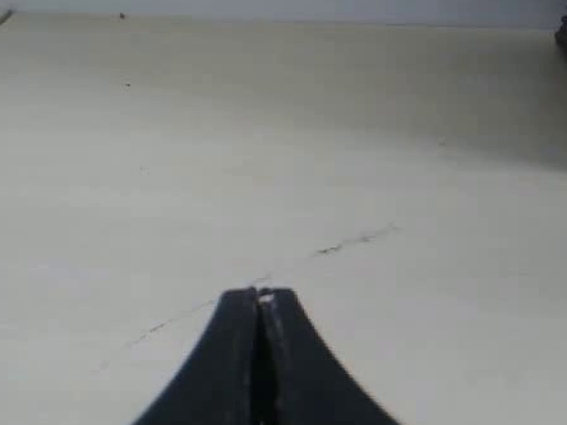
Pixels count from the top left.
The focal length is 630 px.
1. Can you tell me whether the point at (270, 83) or the point at (137, 263) is closer to the camera?
Between the point at (270, 83) and the point at (137, 263), the one that comes first in depth is the point at (137, 263).
2. Tell me how far into the scene the point at (227, 401) sits, measured from the camera. Round it.
From the lens, the point at (227, 401) is about 8 cm away.
3. Estimate, in the real 3D scene, the distance from the point at (9, 254) to the point at (90, 222). Round it.
The distance separating the point at (9, 254) and the point at (90, 222) is roughly 5 cm.
4. From the camera, how far is the point at (345, 123)? Round it.
The range from the camera to the point at (345, 123) is 50 cm.
5. What's the z-distance of the point at (9, 254) from the camera? Round it.
From the viewpoint of this photo, the point at (9, 254) is 38 cm away.
6. How far does the point at (193, 301) lie from the point of view of this shot? Round it.
From the look of it, the point at (193, 301) is 35 cm from the camera.
